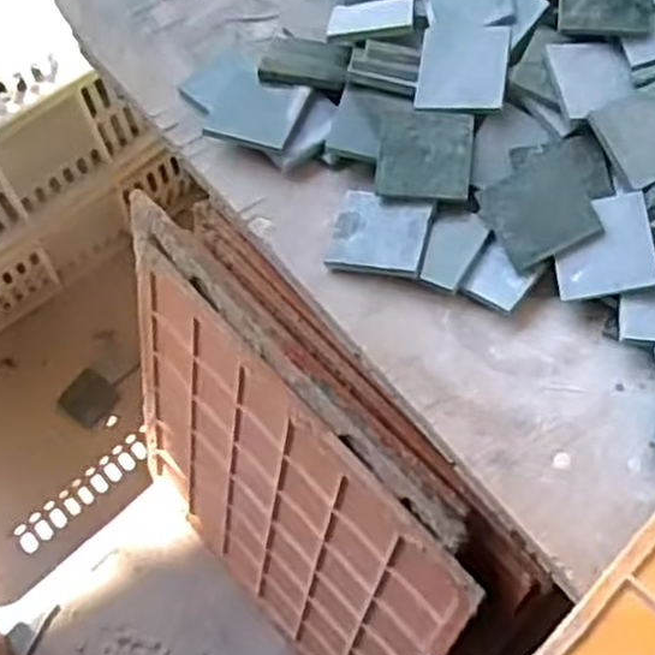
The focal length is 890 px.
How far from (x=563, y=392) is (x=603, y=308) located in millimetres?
50

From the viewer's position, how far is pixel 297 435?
60.7 cm

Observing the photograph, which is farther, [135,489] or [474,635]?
[135,489]

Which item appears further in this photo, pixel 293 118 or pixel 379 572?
pixel 379 572

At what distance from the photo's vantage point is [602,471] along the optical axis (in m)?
0.408

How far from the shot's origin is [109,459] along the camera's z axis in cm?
93.8

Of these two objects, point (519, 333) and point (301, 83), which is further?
point (301, 83)

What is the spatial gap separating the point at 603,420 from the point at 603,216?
0.327 ft

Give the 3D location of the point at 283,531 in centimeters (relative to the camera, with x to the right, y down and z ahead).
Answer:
(-3.5, 16.2, 72.4)

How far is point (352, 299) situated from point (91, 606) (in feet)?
1.815

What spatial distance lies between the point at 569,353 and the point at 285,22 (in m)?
0.267

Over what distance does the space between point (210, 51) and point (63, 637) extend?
1.935 ft

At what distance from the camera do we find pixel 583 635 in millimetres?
373

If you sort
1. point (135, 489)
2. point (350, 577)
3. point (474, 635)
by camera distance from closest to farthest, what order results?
point (474, 635) → point (350, 577) → point (135, 489)

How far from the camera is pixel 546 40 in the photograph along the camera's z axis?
0.468 m

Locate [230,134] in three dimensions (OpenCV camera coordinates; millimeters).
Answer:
(-53, -106, 486)

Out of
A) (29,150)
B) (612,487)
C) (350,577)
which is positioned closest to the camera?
(612,487)

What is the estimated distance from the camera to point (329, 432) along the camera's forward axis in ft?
1.881

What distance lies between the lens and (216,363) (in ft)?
2.125

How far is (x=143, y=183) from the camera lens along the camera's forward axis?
947mm

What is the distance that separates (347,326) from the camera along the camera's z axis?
0.448m

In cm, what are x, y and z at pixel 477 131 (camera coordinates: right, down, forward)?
(8.0, -10.5, 46.8)

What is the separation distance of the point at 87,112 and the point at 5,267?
18.3cm
